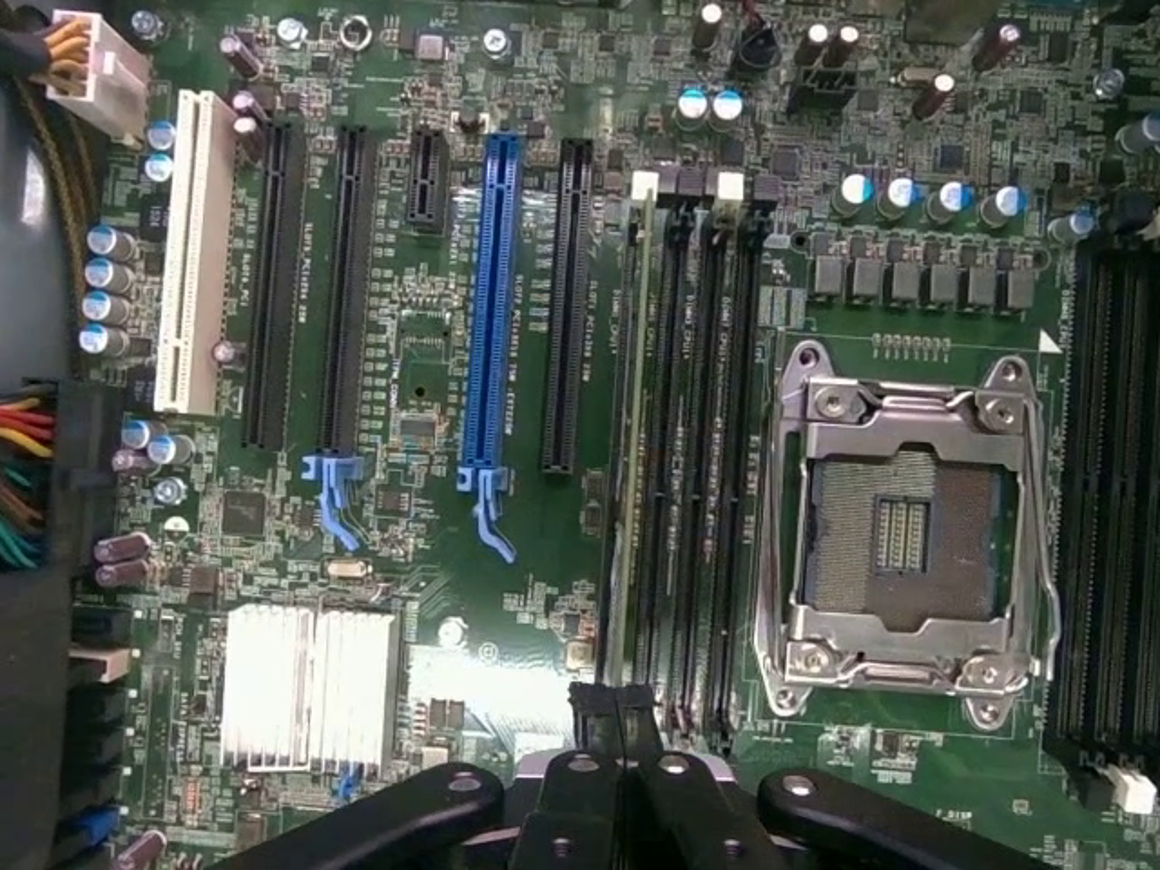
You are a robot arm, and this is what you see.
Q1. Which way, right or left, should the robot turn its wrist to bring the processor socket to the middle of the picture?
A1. right

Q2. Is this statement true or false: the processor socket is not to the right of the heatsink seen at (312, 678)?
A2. false

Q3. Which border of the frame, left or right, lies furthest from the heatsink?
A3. right

